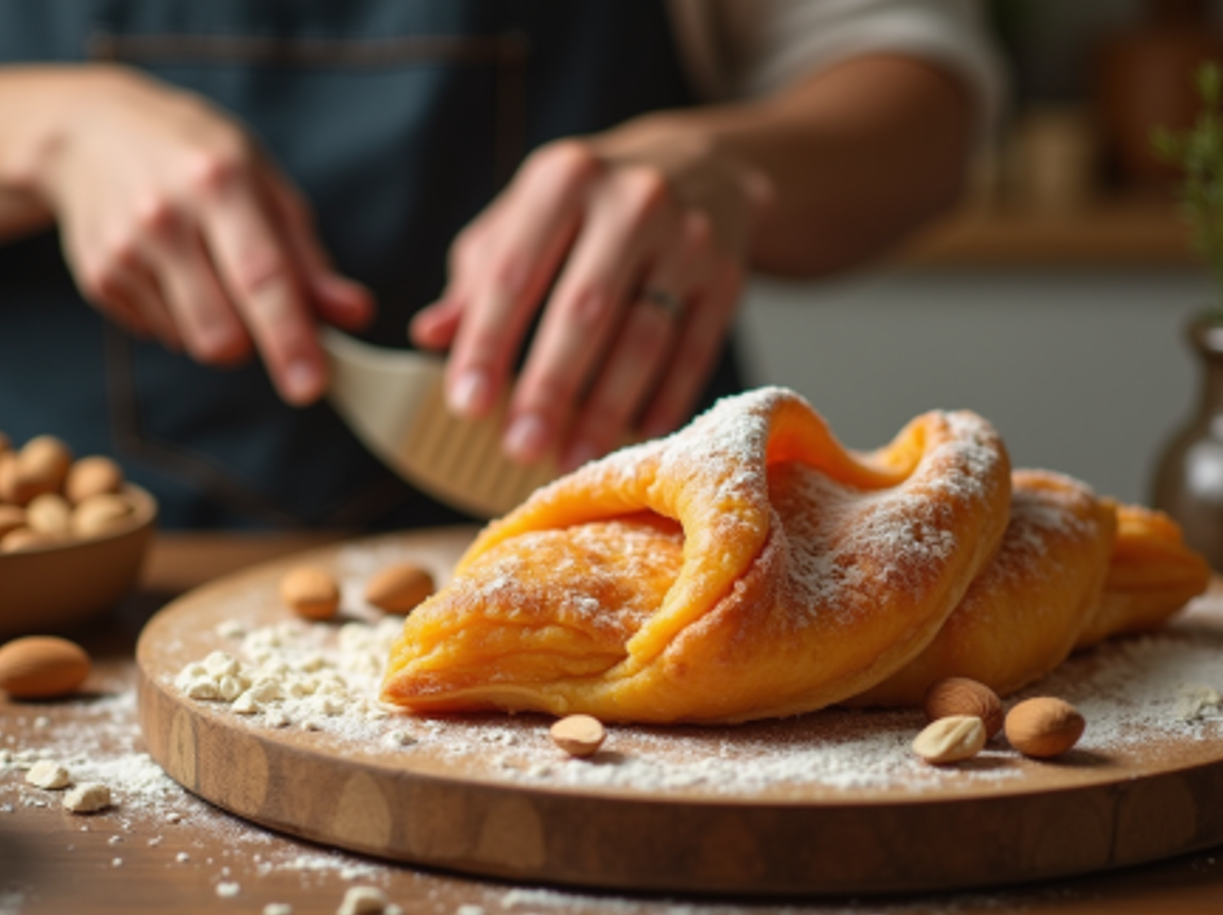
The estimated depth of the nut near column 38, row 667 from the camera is 0.596 m.
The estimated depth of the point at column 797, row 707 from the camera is 0.540 m.
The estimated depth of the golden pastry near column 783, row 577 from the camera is 0.536 m.
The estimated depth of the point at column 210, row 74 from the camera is 0.840 m.
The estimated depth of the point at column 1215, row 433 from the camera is 0.663 m.
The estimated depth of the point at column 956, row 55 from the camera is 0.889 m.
